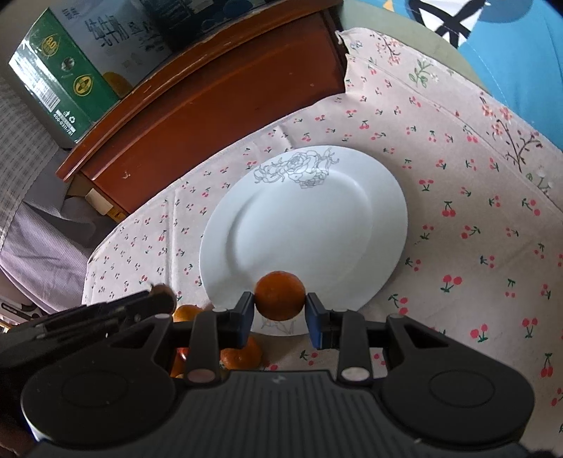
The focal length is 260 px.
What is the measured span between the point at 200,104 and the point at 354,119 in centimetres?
20.8

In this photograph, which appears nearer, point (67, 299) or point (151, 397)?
point (151, 397)

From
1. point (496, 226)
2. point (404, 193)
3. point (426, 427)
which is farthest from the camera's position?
point (404, 193)

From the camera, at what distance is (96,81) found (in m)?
0.232

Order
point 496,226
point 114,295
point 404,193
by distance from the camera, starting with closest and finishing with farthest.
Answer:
1. point 496,226
2. point 404,193
3. point 114,295

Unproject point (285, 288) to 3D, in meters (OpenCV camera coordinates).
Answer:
(0.003, 0.027, 0.138)

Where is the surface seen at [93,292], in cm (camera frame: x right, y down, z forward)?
(-31.8, 9.6, 36.2)

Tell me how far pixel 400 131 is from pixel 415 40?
11.4 cm

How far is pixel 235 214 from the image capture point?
28.8cm

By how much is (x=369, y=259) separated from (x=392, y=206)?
0.051m

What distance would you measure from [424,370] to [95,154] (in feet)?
1.458

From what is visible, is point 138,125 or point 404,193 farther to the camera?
point 138,125

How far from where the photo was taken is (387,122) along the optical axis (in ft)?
0.900

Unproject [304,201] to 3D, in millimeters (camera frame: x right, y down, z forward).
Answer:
(26, -35, 261)

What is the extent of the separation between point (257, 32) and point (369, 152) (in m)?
0.201

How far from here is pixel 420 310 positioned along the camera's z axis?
162mm

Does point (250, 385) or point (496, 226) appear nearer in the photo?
point (250, 385)

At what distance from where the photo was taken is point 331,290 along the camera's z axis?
195 mm

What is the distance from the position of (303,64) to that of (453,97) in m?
0.219

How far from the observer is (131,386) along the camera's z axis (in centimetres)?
4.7

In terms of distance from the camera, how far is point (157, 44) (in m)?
0.388

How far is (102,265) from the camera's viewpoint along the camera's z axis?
391 mm

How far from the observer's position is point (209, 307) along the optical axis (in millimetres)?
245
